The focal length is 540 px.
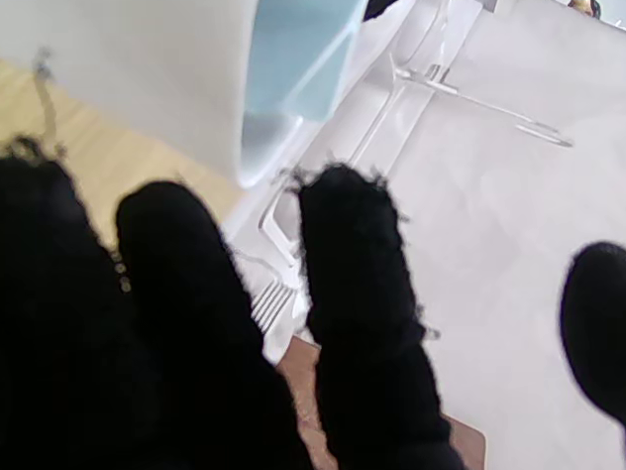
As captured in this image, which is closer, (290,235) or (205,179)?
(205,179)

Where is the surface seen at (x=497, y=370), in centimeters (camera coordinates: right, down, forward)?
(22.0, 16.2, 63.9)

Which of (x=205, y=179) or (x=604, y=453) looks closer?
(x=205, y=179)

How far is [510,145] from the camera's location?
0.887 metres

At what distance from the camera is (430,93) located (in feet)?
3.053

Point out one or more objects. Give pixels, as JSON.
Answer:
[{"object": "pale divided cup", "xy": [136, 36]}]

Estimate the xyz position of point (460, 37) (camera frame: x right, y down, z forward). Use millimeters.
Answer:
(279, -374, 1060)

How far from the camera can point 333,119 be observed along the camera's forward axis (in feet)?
2.780

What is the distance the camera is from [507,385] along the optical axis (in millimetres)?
628

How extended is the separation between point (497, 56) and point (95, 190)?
0.916m

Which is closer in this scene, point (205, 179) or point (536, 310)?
point (205, 179)

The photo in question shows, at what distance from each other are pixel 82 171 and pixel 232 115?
210 millimetres

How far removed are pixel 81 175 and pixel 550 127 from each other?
0.840 metres

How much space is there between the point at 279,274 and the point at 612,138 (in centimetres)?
66.0

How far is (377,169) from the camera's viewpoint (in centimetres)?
79.9

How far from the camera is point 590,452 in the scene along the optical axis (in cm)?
59.5

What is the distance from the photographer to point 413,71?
959 millimetres

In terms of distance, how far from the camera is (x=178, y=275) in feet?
0.281
